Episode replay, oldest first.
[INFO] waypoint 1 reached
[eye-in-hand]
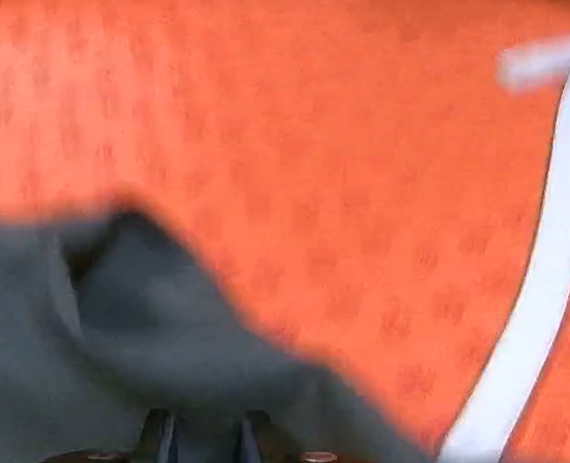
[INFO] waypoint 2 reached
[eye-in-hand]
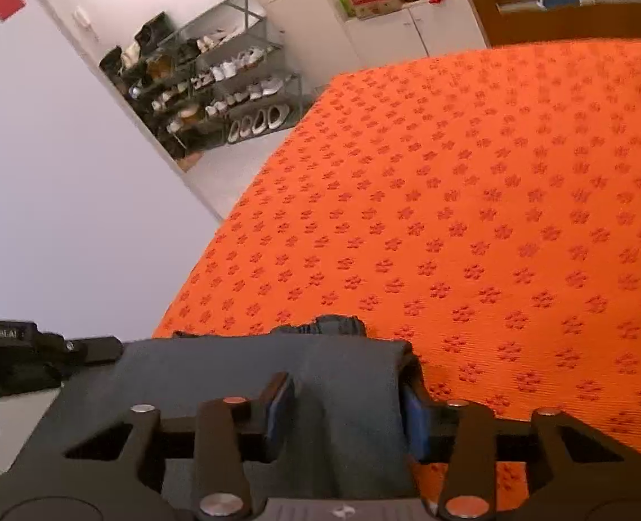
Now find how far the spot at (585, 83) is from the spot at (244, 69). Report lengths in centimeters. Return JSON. {"result_cm": 247.6}
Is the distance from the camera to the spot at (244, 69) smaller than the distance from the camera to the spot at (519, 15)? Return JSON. {"result": false}
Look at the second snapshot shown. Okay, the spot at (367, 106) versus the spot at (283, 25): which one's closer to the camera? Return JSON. {"result": "spot at (367, 106)"}
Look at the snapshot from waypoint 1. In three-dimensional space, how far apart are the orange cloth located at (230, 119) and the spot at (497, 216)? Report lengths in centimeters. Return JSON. {"result_cm": 12.1}
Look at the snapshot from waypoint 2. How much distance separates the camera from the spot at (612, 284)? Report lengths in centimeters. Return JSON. {"result_cm": 19.2}
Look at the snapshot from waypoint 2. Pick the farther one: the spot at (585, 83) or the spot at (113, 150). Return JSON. {"result": "spot at (113, 150)"}
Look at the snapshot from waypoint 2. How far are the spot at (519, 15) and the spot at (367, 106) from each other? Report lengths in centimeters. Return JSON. {"result_cm": 25.0}
